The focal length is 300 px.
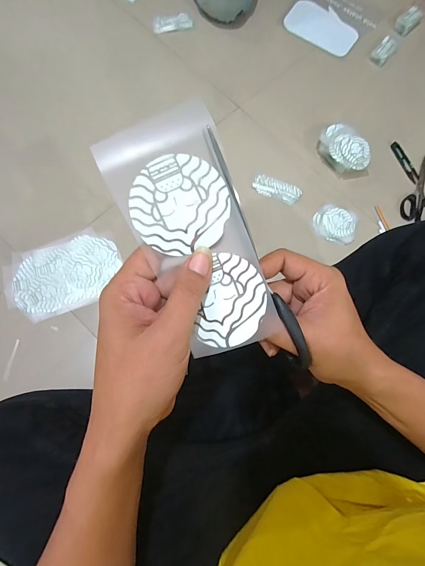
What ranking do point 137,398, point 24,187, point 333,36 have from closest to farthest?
point 137,398
point 24,187
point 333,36

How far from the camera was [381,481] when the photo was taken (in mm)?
346

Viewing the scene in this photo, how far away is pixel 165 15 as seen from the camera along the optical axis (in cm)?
78.2

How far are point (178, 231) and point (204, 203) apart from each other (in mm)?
26

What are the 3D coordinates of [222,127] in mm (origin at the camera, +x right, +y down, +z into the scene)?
(23, -363, 700)

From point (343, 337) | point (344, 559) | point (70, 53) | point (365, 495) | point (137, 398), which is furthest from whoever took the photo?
point (70, 53)

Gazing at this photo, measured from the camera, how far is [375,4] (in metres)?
0.884

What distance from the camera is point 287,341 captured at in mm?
233

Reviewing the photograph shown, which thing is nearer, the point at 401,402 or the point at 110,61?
the point at 401,402

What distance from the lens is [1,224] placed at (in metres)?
0.604

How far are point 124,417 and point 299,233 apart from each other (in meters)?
0.575

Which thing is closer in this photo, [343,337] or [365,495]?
[343,337]

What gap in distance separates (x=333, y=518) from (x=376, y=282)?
0.272 meters

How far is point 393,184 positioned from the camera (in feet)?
2.352

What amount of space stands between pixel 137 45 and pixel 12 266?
0.644 m

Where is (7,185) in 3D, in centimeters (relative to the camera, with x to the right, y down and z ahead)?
(-42.9, -20.4, 62.7)

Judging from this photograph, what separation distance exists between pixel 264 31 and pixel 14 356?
3.255 feet

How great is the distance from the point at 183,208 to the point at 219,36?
837 millimetres

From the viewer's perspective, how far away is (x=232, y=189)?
0.682ft

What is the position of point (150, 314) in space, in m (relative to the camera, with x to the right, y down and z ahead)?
(-0.042, 0.021, 0.205)

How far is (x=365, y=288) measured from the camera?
15.62 inches

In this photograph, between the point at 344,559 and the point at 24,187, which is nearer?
the point at 344,559

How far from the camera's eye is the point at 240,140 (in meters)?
0.702
